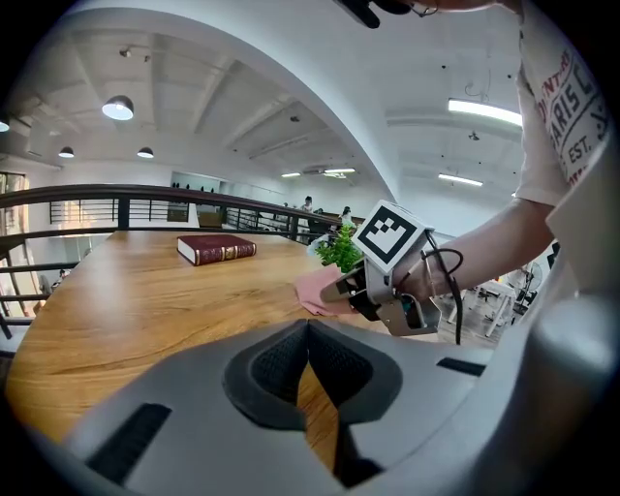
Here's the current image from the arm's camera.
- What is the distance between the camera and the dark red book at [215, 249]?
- The dark red book at [215, 249] sits about 36 cm away.
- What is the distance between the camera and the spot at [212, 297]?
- The spot at [212, 297] sits about 23 cm away.
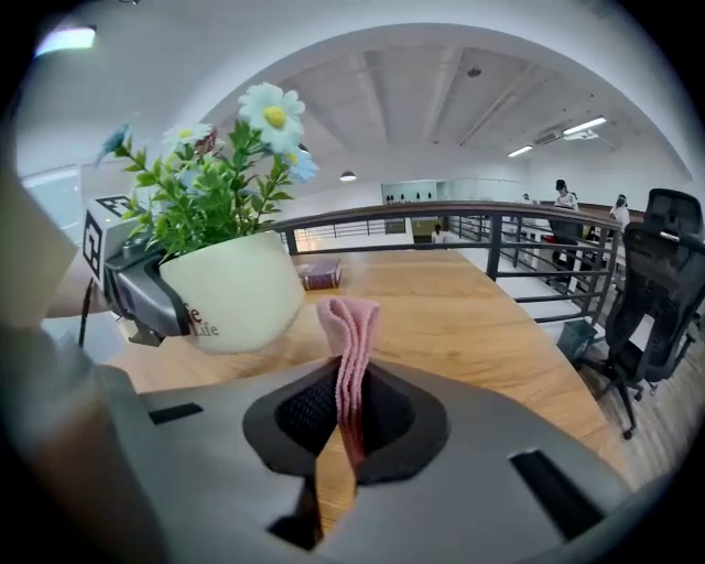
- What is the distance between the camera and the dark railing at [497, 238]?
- The dark railing at [497, 238] sits about 73 cm away.
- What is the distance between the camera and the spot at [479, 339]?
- The spot at [479, 339] sits about 22 cm away.
